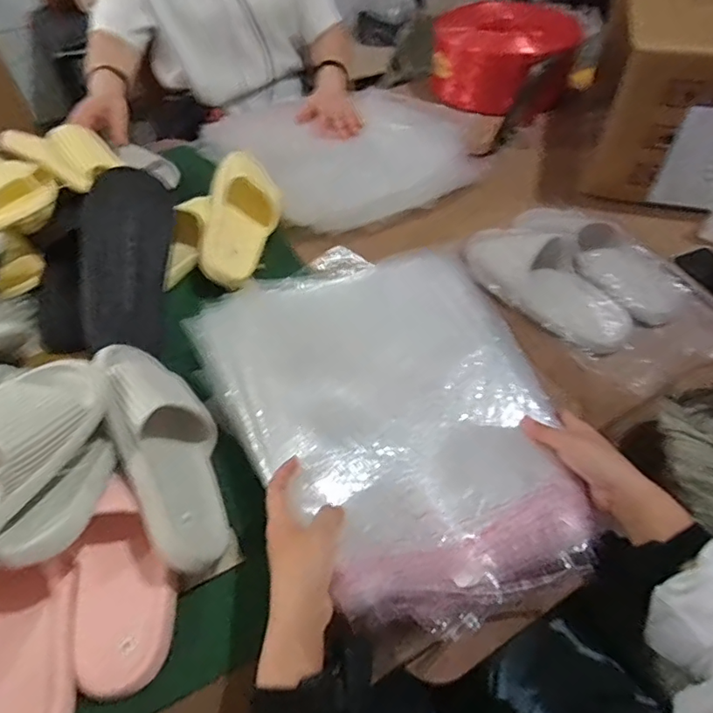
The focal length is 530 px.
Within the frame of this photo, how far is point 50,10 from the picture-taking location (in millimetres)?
1829

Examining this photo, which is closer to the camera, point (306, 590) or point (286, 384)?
point (306, 590)

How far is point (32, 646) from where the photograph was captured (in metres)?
0.464

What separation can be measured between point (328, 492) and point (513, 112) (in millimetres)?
806

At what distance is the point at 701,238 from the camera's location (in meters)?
0.792

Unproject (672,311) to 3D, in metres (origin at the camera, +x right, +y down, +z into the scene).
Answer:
(0.405, -0.058, 0.684)

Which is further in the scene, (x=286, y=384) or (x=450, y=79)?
(x=450, y=79)

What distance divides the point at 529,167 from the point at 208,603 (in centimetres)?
79.4

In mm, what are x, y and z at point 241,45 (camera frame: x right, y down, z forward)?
(-229, -619, 1062)

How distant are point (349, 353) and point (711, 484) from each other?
0.380 meters

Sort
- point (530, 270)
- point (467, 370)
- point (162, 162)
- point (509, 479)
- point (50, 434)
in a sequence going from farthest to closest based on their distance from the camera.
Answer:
point (162, 162)
point (530, 270)
point (467, 370)
point (509, 479)
point (50, 434)

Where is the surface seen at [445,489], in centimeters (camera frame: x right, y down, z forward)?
(8.6, 13.0, 51.9)

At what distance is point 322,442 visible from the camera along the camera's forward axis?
0.530 metres

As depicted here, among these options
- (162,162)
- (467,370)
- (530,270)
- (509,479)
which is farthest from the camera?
(162,162)

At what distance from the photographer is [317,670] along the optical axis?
382 mm

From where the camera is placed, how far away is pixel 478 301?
67.2cm

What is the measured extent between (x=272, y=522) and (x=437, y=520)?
0.499 feet

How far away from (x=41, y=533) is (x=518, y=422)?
45.7cm

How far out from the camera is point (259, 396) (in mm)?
566

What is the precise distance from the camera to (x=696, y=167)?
76.0 cm

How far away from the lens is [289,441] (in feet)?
1.727

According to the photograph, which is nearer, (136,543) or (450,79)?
(136,543)

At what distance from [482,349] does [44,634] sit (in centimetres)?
51.4
